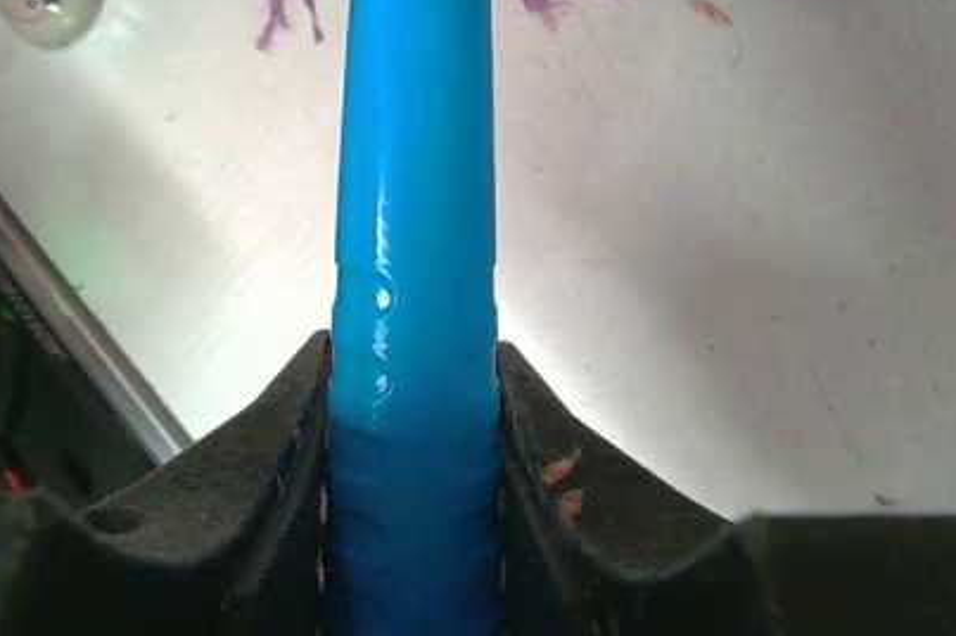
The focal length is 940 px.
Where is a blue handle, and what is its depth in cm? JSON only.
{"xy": [416, 547], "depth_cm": 10.1}
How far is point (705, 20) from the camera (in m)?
0.219
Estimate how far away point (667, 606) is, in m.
0.045
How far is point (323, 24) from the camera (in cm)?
26.0
